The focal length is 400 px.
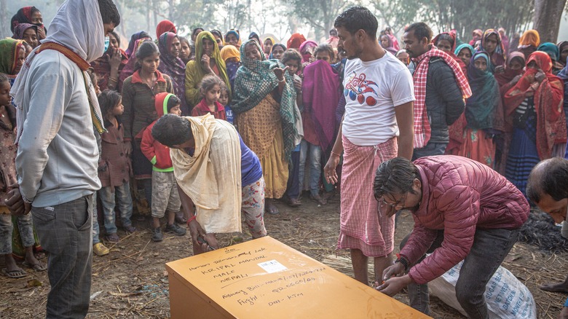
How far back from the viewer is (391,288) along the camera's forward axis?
1.88 metres

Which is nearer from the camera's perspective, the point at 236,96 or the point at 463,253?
the point at 463,253

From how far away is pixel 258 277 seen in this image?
2.06 m

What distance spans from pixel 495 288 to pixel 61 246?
2.50m

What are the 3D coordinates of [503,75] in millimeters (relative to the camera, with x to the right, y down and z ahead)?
(3184, -1220, 5770)

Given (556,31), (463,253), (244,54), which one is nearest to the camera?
(463,253)

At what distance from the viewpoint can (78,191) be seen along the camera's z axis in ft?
6.08

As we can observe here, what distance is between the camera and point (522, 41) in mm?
6785

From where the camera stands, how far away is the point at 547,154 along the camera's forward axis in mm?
5207

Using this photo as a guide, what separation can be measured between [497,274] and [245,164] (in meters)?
1.83

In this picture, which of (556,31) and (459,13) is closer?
(556,31)

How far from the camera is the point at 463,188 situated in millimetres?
1839

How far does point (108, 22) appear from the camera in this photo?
2006 mm

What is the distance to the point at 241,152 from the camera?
111 inches

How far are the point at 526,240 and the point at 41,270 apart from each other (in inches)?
185

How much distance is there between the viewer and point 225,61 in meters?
5.49

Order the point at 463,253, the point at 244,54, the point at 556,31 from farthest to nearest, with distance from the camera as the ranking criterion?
the point at 556,31
the point at 244,54
the point at 463,253

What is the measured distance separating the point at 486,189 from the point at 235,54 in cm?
419

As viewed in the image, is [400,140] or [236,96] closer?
[400,140]

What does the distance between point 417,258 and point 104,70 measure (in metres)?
3.92

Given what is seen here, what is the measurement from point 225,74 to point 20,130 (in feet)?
11.7

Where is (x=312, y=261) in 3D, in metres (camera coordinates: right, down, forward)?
(0.16, 0.58, 2.26)

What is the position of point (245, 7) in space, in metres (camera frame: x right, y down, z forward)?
(-2.34, -9.29, 24.33)
